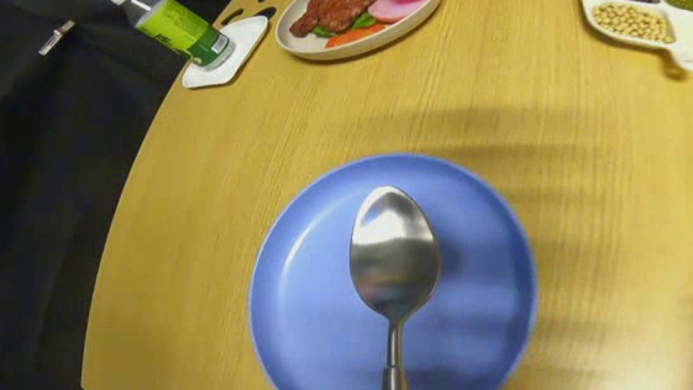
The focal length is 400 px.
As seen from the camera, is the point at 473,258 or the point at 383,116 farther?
the point at 383,116

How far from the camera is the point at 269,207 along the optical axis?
0.353m

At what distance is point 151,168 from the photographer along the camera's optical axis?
0.505 meters

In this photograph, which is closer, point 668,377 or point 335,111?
point 668,377

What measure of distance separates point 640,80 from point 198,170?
43.9cm

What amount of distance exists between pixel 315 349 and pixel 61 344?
781 millimetres

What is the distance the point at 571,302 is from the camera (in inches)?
7.93

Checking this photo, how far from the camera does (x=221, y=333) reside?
0.319 metres

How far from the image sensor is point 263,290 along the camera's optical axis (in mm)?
283

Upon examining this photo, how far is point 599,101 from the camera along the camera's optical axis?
25.5 cm

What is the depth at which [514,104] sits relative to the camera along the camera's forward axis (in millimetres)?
287

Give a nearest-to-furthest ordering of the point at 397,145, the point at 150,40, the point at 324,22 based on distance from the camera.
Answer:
1. the point at 397,145
2. the point at 324,22
3. the point at 150,40

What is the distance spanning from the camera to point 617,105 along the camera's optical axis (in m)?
0.247

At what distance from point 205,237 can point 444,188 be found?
0.238 meters

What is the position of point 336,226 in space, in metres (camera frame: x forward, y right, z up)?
(0.295, -0.007, -0.026)

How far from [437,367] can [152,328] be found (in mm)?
307

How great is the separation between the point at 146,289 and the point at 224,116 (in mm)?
242

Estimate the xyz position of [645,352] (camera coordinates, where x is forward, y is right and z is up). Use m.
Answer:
(0.165, 0.168, -0.093)

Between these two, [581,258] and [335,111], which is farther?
[335,111]

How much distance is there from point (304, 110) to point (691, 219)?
345 mm

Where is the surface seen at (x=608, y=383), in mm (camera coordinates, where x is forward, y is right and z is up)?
(167, 146, -114)

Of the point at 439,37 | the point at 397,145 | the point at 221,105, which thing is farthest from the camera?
the point at 221,105

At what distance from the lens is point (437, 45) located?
1.175ft
